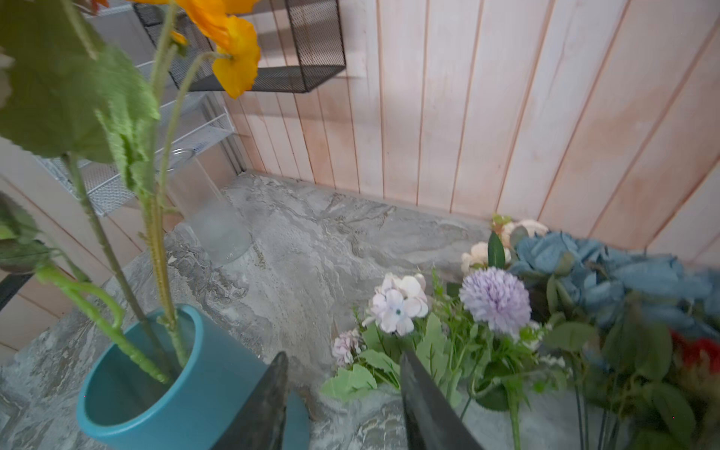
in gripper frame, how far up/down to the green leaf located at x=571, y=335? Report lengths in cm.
down: 11.8 cm
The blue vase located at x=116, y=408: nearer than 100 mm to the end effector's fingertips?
no
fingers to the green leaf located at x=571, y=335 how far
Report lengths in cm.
27.9 cm
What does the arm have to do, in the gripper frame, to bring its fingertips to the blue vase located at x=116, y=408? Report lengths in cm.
left: 13.4 cm, down: 7.5 cm, forward: 2.7 cm
